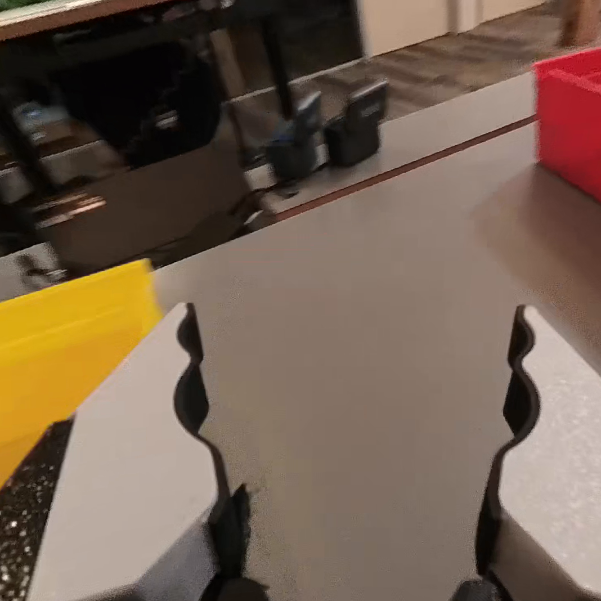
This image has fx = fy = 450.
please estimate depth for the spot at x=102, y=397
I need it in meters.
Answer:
0.096 m
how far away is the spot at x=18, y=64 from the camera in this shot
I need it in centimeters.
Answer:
148.5 cm
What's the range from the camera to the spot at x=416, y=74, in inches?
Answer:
138.1 in
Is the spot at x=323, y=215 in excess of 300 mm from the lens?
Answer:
Yes
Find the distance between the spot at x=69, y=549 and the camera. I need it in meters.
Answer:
0.066 m
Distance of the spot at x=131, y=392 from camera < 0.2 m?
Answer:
Yes
